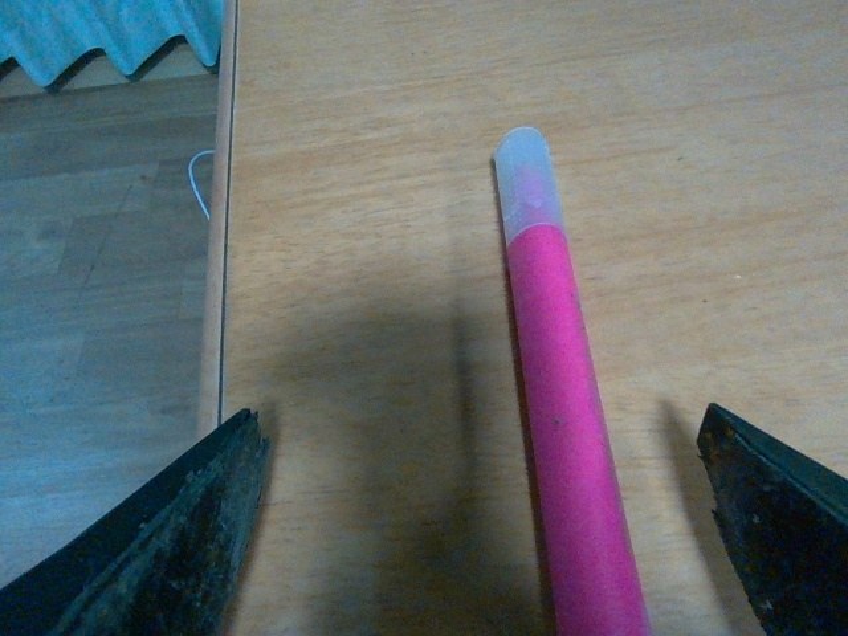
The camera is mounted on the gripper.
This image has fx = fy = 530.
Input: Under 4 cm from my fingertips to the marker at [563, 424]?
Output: yes
